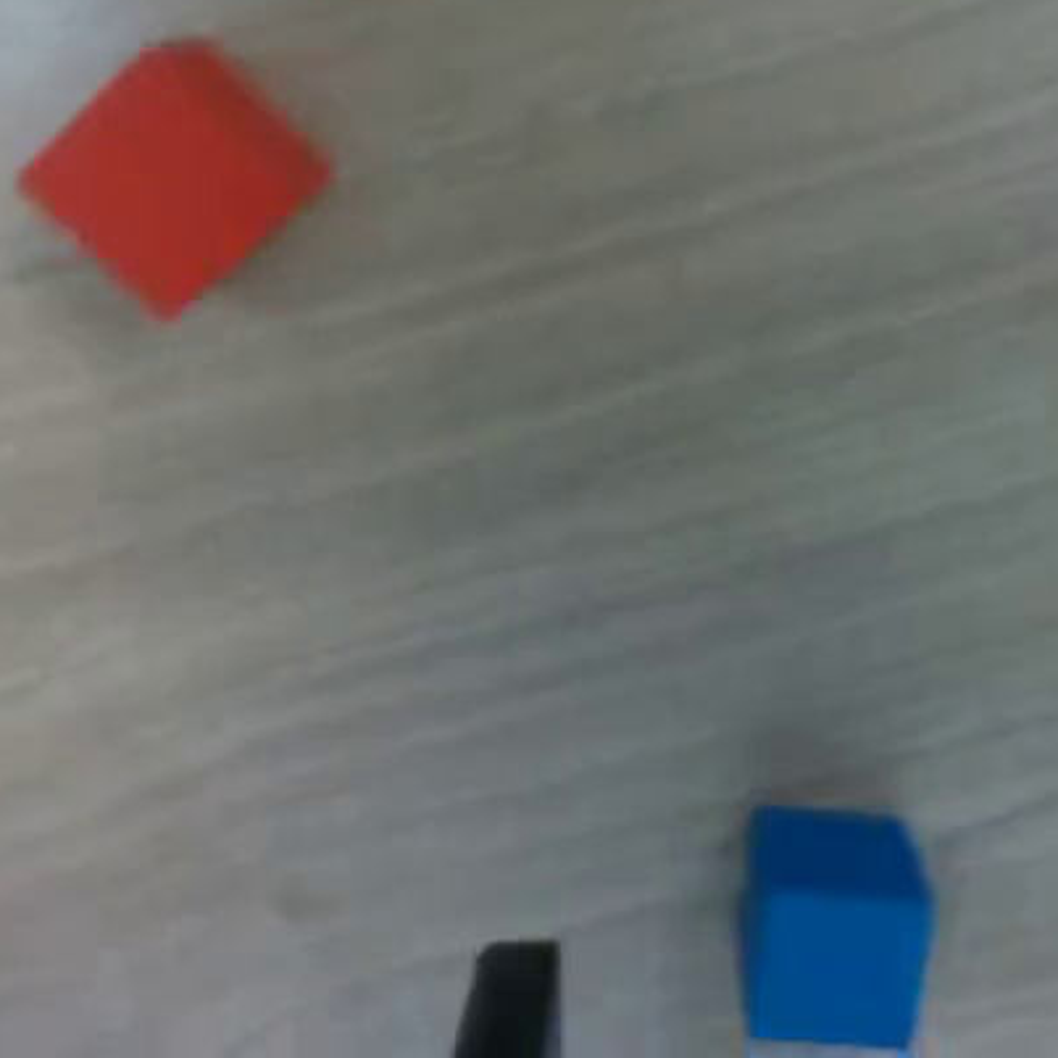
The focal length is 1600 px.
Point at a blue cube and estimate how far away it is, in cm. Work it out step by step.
Location: (835, 914)
Endpoints: (743, 920), (929, 936)
Size in pixels = √((929 − 743)² + (936 − 920)²) = 187 px
Actual size ≈ 2.9 cm
Distance = focal length × actual size / size in pixels = 1600 × 2.9 / 187 = 24.8 cm
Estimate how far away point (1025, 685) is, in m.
0.256
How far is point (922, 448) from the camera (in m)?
0.245
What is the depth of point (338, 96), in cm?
22.7
